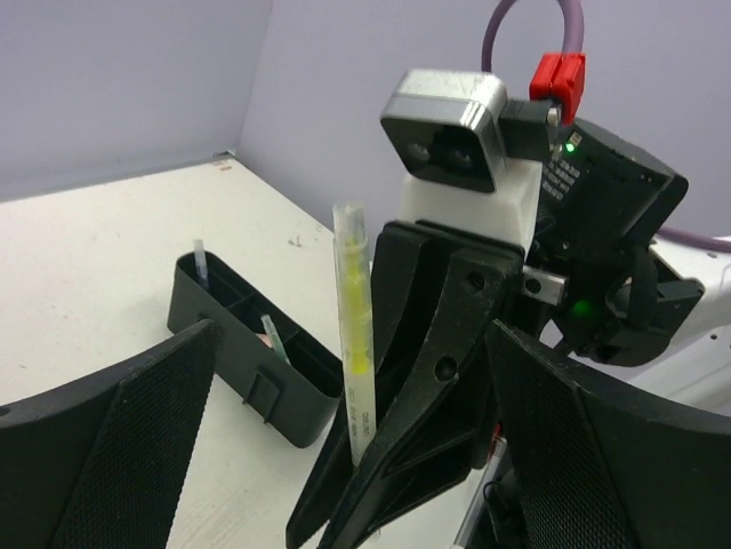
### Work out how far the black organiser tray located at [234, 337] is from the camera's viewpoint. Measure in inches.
18.6 inches.

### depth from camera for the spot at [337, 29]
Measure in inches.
30.0 inches.

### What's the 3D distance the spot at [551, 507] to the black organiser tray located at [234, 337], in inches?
16.4 inches.

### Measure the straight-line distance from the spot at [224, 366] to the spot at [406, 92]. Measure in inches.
16.7 inches.

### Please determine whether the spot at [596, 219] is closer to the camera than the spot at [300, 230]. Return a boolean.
True

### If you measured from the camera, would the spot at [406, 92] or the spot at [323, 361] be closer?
The spot at [406, 92].

